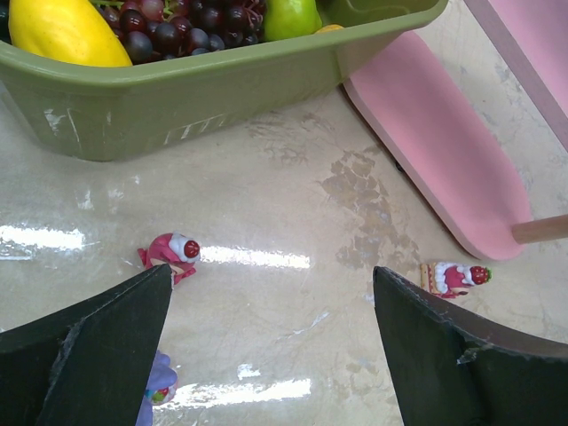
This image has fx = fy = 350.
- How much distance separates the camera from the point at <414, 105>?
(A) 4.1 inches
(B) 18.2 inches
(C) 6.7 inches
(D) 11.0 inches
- B
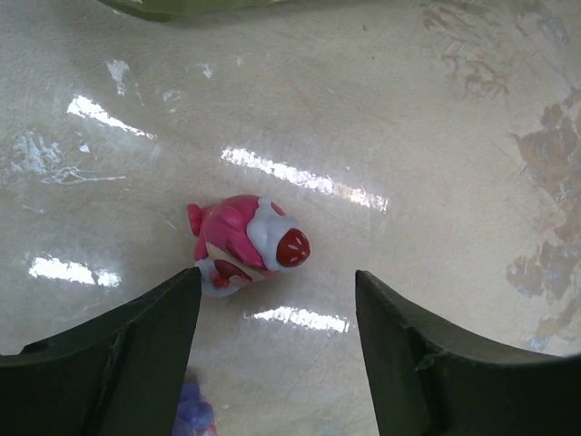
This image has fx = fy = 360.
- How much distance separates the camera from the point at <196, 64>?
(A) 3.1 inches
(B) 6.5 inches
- B
